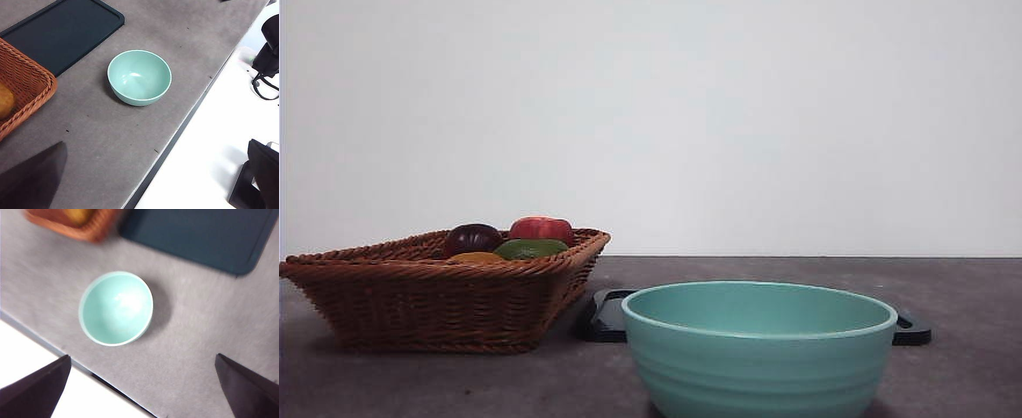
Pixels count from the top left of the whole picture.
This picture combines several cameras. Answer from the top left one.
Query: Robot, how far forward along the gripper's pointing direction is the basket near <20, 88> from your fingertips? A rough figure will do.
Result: Roughly 31 cm
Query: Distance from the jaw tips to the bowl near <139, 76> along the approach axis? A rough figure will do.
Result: Roughly 38 cm
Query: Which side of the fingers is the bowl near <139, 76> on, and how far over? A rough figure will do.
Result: Left: 4 cm
